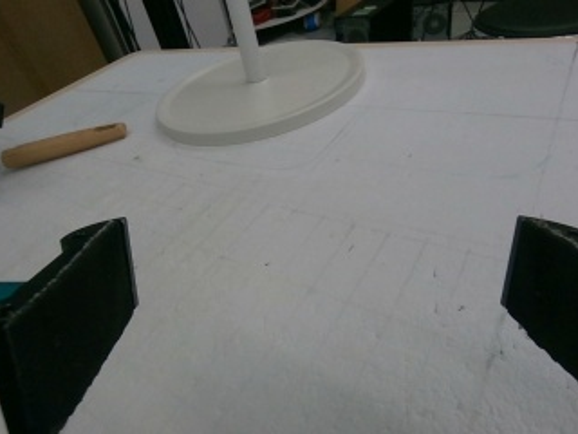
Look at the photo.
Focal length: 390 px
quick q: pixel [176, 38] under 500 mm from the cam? no
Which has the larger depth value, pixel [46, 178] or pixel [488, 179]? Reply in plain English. Pixel [46, 178], it's more distant.
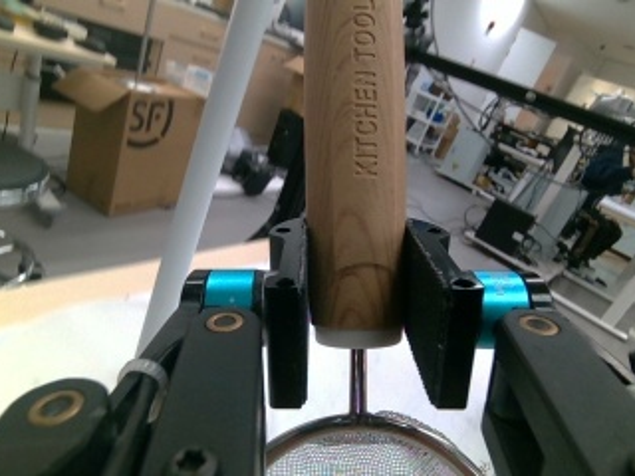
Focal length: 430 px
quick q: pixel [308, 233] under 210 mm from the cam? yes
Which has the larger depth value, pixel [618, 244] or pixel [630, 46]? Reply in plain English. Pixel [630, 46], it's more distant.
